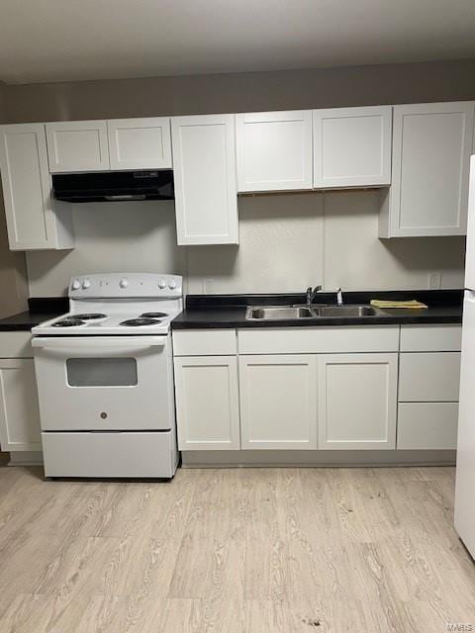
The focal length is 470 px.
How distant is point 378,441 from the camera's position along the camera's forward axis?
2689 millimetres

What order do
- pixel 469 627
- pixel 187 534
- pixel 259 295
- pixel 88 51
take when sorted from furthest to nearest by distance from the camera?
pixel 259 295
pixel 88 51
pixel 187 534
pixel 469 627

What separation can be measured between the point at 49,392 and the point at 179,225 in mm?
1219

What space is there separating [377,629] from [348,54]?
2.86 m

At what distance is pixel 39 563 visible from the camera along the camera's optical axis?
2.04 m

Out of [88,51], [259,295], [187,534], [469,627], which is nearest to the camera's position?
[469,627]

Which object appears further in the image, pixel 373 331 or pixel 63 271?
pixel 63 271

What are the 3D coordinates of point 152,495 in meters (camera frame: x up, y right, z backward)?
(-0.97, -0.46, -2.55)

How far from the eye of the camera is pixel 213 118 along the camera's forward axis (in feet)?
8.85

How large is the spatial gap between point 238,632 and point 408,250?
2375 millimetres

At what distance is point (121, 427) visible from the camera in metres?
2.63

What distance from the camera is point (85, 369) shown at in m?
2.62

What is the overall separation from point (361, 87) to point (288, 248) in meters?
1.10

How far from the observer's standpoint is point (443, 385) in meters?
2.62

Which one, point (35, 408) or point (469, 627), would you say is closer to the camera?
point (469, 627)

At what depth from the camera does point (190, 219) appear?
281 centimetres

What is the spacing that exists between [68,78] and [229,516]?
2793mm

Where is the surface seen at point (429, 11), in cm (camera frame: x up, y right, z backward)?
(145, 91, -222)

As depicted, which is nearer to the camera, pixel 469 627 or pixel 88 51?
pixel 469 627

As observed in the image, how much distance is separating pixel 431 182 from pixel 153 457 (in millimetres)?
2233

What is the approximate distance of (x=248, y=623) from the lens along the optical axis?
168 centimetres

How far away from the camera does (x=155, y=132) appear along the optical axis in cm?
273

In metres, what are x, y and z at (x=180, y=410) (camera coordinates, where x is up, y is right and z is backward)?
(-0.55, -0.33, -2.73)
